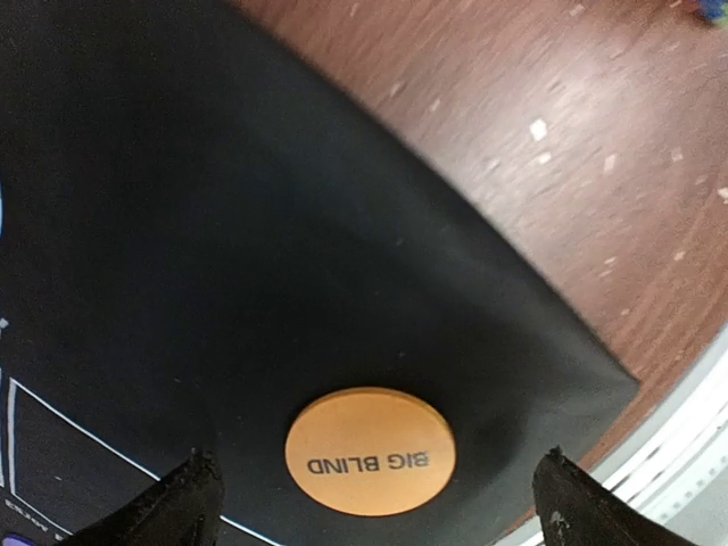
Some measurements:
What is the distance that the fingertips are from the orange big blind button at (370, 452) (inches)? 0.3 in
